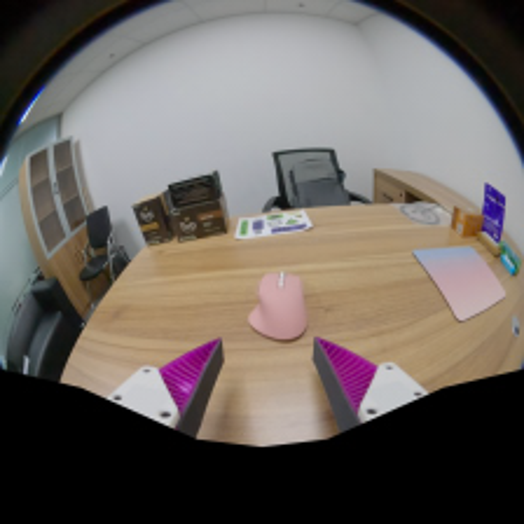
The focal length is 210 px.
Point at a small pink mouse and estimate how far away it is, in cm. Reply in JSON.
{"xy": [279, 314], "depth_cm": 26.3}
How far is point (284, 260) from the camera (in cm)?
41.1
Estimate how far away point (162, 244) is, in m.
0.59
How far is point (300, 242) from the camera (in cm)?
46.5
